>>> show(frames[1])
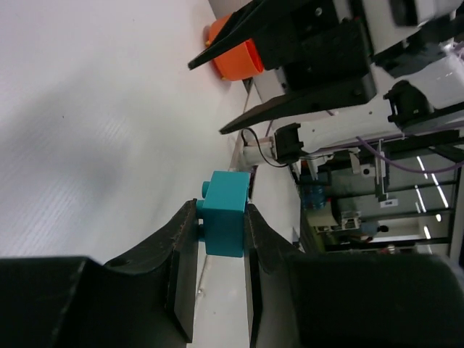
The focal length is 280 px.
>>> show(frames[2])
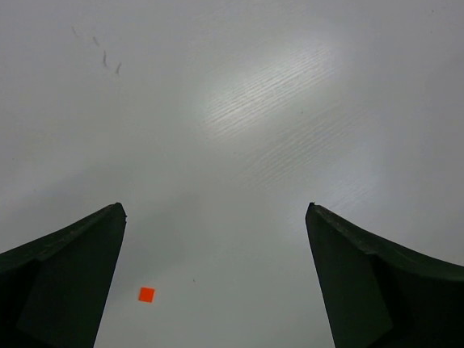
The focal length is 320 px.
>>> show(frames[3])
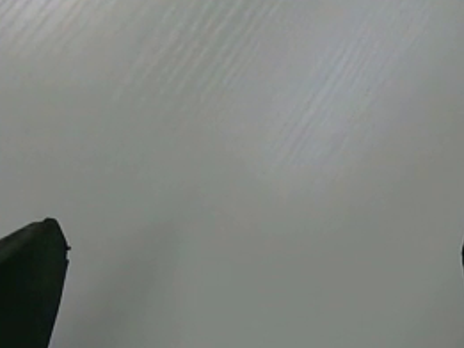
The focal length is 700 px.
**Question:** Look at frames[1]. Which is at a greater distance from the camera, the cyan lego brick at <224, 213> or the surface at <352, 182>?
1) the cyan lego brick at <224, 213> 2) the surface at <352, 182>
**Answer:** 2) the surface at <352, 182>

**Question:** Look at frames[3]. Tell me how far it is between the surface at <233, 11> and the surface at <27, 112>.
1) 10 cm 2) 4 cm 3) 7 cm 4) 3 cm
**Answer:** 1) 10 cm

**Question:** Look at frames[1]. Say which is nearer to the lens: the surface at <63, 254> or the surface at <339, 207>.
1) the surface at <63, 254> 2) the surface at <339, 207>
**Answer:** 1) the surface at <63, 254>

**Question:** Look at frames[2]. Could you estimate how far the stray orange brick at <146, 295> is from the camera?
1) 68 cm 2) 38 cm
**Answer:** 2) 38 cm

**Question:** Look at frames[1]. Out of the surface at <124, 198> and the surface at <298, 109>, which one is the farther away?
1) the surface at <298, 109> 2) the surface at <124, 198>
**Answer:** 2) the surface at <124, 198>

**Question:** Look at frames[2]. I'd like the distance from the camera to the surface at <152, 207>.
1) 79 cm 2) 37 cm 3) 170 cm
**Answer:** 2) 37 cm

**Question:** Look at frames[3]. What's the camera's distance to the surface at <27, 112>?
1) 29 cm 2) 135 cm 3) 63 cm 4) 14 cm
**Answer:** 1) 29 cm

